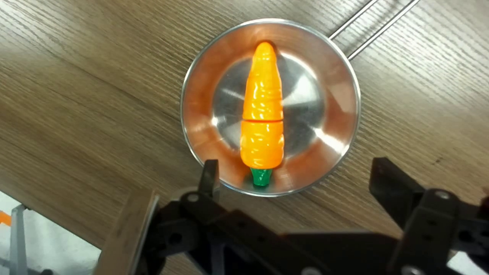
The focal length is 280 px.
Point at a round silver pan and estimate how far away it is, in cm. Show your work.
Position in the image: (342, 91)
Edges: (211, 41), (360, 110)
Size in the image = sqrt((360 - 211)**2 + (110 - 41)**2) = 164 px
True size ~ 12.1 cm
Depth = focal length * true size / size in the image = 280 * 12.1 / 164 = 20.7 cm
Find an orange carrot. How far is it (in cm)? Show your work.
Position in the image: (263, 102)
Edges: (262, 42), (262, 186)
Size in the image = 186 - 42 = 144 px
True size ~ 11.0 cm
Depth = focal length * true size / size in the image = 280 * 11.0 / 144 = 21.4 cm
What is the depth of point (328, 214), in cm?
25.5
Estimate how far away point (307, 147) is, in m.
0.23
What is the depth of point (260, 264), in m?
0.07
